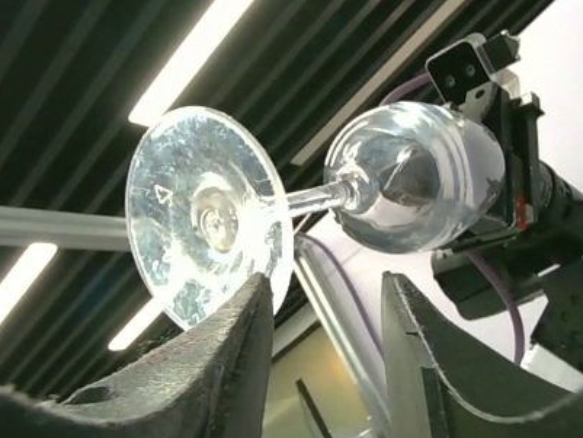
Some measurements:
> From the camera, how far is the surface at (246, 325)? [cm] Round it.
roughly 11 cm
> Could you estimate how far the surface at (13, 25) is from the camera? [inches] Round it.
roughly 73 in
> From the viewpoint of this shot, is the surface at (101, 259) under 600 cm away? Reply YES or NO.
YES
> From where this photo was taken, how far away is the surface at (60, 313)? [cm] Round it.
roughly 329 cm
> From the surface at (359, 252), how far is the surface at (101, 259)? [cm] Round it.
roughly 241 cm
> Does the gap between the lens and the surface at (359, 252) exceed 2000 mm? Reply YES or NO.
NO
